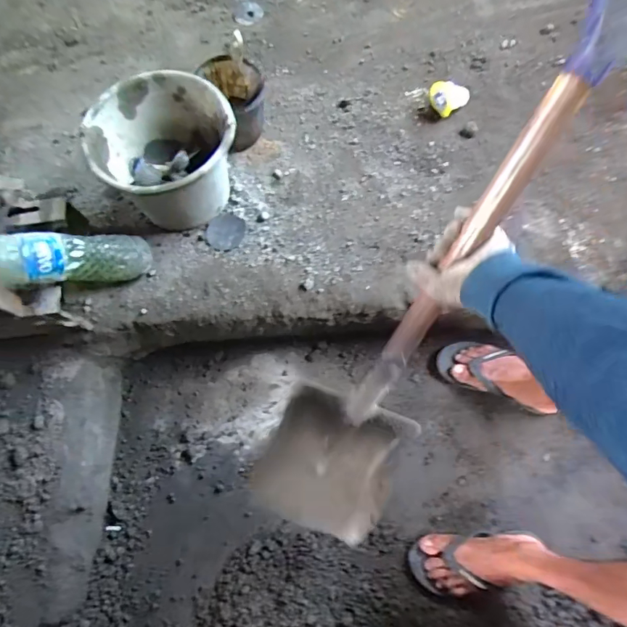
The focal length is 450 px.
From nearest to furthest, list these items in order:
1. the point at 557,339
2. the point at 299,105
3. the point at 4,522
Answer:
the point at 557,339 < the point at 4,522 < the point at 299,105

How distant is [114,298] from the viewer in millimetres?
858

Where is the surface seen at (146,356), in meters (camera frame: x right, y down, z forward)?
(-0.377, 0.097, 1.022)

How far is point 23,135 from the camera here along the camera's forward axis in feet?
3.42

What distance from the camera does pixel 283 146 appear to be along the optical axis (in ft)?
3.26

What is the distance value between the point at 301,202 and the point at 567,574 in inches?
32.06

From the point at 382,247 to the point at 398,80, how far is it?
450 millimetres

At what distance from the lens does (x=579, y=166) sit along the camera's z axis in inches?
36.23

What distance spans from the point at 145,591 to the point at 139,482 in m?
0.20

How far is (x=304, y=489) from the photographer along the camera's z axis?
77.0 centimetres

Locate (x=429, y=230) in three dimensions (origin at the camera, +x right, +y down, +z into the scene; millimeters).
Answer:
(227, -163, 890)

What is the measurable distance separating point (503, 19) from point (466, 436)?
0.98m

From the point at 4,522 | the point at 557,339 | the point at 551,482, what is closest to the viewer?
the point at 557,339

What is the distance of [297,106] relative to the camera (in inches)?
40.44

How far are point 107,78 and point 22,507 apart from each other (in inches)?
37.48

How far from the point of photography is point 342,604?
0.82 meters

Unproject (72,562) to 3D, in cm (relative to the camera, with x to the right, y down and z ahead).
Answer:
(-44.5, 46.0, 84.1)

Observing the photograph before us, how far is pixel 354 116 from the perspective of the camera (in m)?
1.02

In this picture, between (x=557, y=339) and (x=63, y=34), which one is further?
(x=63, y=34)

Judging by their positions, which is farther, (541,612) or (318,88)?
(318,88)

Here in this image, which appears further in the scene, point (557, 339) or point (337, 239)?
point (337, 239)

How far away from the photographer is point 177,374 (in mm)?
1016

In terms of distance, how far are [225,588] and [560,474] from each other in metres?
0.71
